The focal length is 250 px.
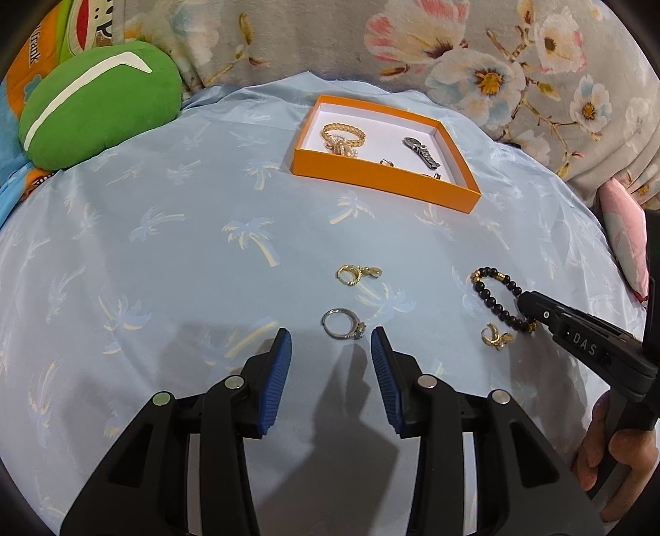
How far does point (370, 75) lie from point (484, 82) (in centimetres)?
23.5

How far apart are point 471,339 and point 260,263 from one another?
6.03 inches

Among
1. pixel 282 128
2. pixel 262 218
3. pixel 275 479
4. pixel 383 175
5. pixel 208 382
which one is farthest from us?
pixel 282 128

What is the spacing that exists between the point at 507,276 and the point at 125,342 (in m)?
0.29

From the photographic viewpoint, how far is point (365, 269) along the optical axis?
0.564 ft

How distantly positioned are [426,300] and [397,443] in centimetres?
9.8

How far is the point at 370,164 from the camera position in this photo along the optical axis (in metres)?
0.23

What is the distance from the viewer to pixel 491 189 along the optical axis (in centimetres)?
31.9

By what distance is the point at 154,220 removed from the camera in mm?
173

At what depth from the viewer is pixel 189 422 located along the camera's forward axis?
0.06m

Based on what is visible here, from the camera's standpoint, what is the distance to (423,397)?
0.07 metres

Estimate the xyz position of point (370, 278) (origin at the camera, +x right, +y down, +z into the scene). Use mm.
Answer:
(27, 8, 171)

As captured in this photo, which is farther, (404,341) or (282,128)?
(282,128)

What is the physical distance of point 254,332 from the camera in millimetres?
131

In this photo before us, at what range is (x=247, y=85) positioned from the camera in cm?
39.2

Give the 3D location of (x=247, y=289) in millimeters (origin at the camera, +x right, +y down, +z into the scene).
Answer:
(-50, 13, 149)

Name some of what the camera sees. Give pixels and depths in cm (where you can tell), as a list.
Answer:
- pink pillow (627, 239)
- silver watch (420, 150): 31.4 cm
- orange tray (383, 181): 24.4 cm
- green plush cushion (98, 107)
- black bead bracelet (493, 295)
- floral blanket (453, 45)

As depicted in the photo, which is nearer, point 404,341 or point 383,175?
point 404,341
